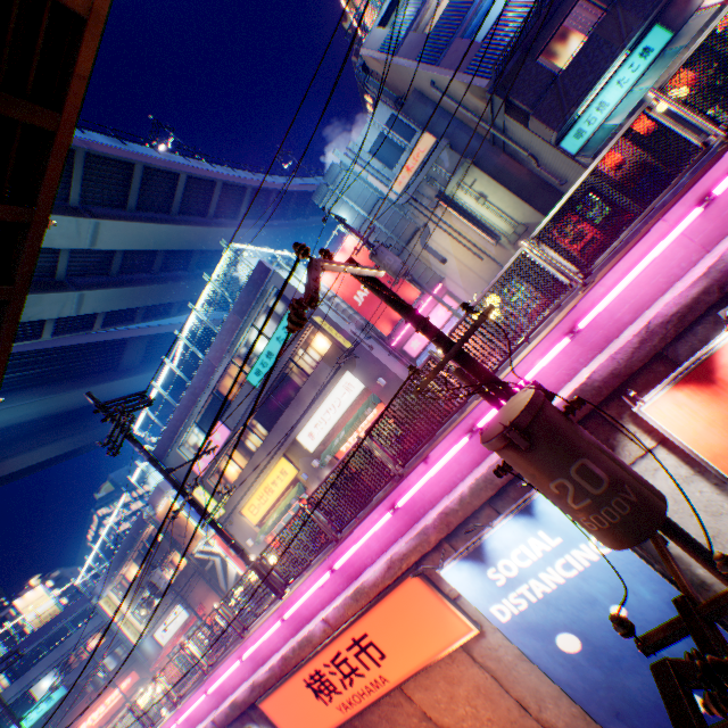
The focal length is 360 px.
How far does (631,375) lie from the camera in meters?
5.41

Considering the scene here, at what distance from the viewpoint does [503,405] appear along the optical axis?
14.3 ft

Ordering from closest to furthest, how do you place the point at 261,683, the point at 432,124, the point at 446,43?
the point at 261,683 < the point at 446,43 < the point at 432,124

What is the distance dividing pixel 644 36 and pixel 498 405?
53.9 feet

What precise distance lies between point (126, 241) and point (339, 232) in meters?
28.8

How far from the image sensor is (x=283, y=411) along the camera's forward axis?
21859 millimetres

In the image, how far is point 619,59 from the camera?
494 inches

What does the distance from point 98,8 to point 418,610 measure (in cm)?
1168

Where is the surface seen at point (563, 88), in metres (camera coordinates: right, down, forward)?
(7.07, -9.77, 12.90)

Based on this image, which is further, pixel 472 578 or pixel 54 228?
pixel 54 228

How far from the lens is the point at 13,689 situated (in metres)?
35.9

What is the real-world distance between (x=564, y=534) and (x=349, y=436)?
14025mm

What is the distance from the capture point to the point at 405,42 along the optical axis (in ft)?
59.1

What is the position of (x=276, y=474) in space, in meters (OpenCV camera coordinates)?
(-5.33, 6.79, 22.28)

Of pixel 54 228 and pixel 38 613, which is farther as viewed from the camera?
pixel 38 613

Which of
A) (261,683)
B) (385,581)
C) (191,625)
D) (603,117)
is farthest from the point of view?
(191,625)

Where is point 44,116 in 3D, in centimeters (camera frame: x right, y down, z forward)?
(-512, -397, 584)

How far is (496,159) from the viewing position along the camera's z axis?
18.8 meters

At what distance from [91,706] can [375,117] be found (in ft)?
196

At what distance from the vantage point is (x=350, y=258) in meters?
5.14

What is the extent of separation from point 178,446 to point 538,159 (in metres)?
26.5

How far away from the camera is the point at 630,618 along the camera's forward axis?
215 inches

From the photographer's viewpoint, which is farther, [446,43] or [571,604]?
[446,43]
